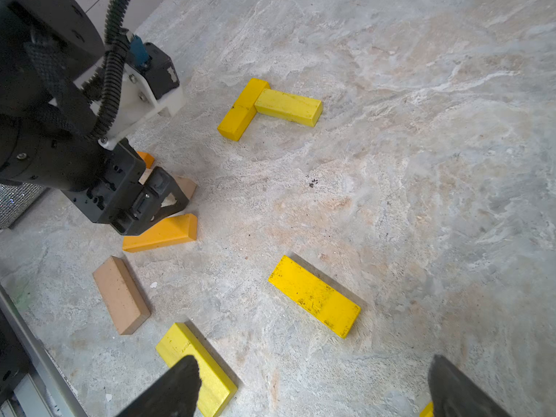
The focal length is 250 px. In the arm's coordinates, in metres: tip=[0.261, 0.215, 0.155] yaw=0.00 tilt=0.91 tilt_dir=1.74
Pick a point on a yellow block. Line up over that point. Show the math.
Yellow block: at (314, 295)
Going straight down, the gripper lands at: (343, 354)
Offset right in the image ≈ -0.024 m
Offset up in the image ≈ 0.047 m
Image right, in the arm's axes = (cos(yaw), sin(yaw)) = (cos(0.00), sin(0.00)) = (1.000, 0.000)
Image up, in the arm's axes = (-sin(yaw), cos(yaw)) = (0.000, 1.000)
Move = offset right · image right + offset up · image up = -0.024 · (1.000, 0.000) + 0.047 · (0.000, 1.000) = (-0.024, 0.047) m
Target = tip + move = (0.261, 0.215) + (-0.024, 0.047) = (0.237, 0.262) m
Length of the move = √((-0.024)² + 0.047²) = 0.053 m
Lined up before moving (within 0.02 m)? 0.053 ≥ 0.02, so no
